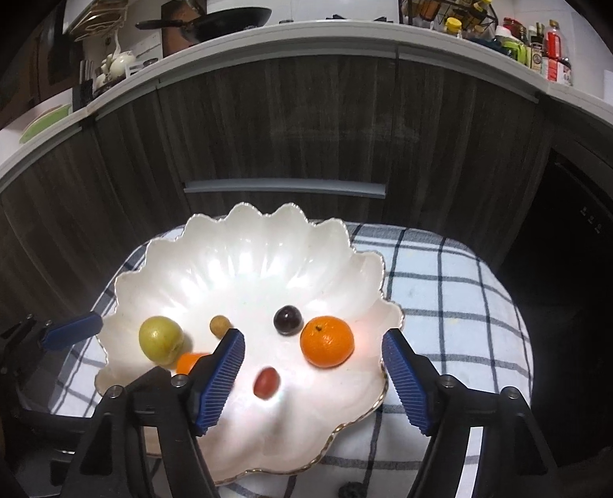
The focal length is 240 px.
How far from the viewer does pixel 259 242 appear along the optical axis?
29.4 cm

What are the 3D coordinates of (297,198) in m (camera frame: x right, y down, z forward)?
(-0.025, -0.132, 0.630)

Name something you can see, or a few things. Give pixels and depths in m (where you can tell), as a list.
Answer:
- small tan fruit (220,324): 0.220 m
- dark grape (287,320): 0.219 m
- small dark fruit (352,492)
- green fruit (160,339): 0.182 m
- white scalloped bowl (247,246): 0.294 m
- checked cloth (449,294): 0.251 m

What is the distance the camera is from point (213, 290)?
0.905 ft

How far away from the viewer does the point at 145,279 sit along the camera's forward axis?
23.8cm

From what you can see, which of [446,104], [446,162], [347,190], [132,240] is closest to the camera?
[446,104]

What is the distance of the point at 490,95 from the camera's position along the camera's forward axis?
33.1 cm

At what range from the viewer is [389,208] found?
0.596 m

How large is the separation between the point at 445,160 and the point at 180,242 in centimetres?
54.9

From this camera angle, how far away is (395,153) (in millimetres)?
496

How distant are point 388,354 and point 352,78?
1.656ft

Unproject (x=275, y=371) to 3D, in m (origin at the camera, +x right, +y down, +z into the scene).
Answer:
(-0.027, 0.103, 0.187)

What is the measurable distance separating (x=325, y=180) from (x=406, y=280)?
37.7cm

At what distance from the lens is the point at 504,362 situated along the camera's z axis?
173mm

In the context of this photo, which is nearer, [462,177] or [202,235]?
[202,235]

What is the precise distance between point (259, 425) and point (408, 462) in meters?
0.131

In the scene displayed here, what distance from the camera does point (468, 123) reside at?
0.394 m
